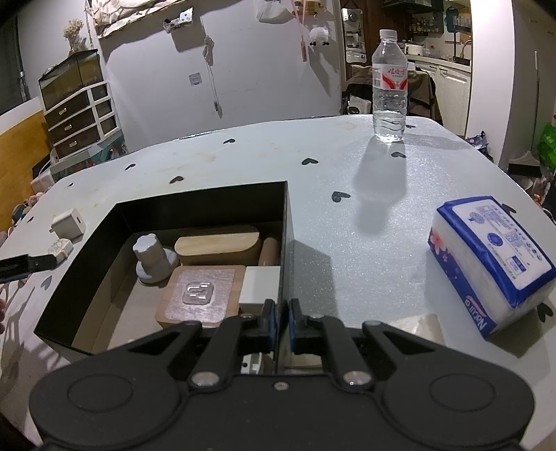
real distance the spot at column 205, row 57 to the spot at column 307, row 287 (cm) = 115.9
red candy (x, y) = red candy not visible
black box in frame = yes
